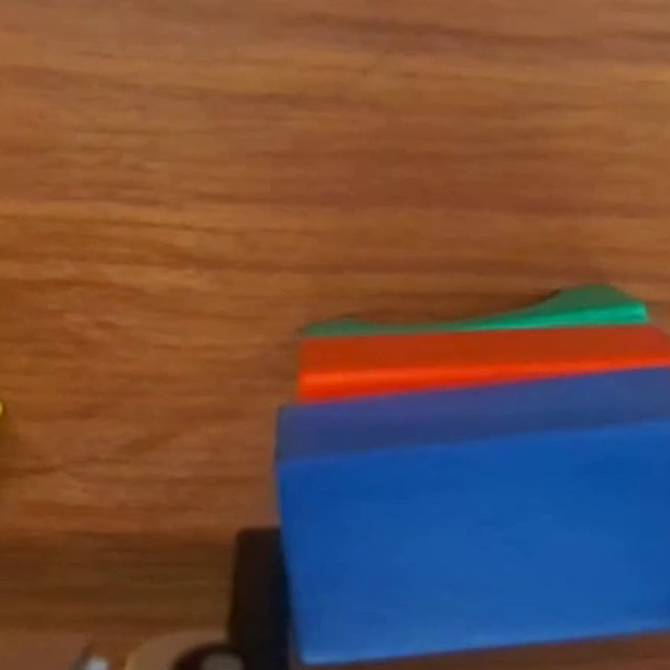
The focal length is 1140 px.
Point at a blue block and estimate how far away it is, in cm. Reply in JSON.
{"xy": [521, 512], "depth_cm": 14.9}
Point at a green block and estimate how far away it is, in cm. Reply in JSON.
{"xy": [589, 305], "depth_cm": 21.4}
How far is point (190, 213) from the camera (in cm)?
23.2
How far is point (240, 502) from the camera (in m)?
0.249
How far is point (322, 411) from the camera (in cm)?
16.6
